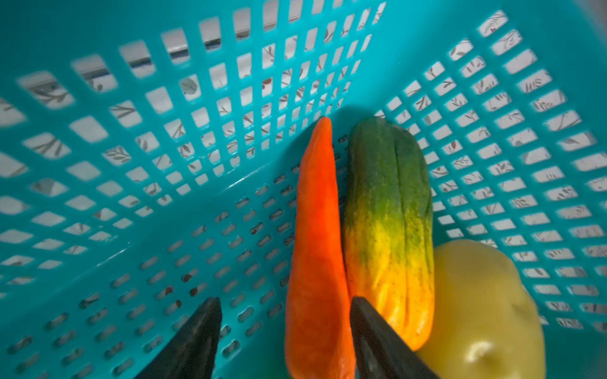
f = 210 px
Would the NumPy slice img[:, img.shape[1] // 2:] include the potato?
Yes.
For 'the gripper does not have the potato on its ___ side' to be inaccurate in the camera view, which word goes in the blank, left or right?
Right.
Measuring sideways from the teal basket @ (131, 171), which edge of the frame, right or left, could a ruler reach in the shortest distance?
Left.
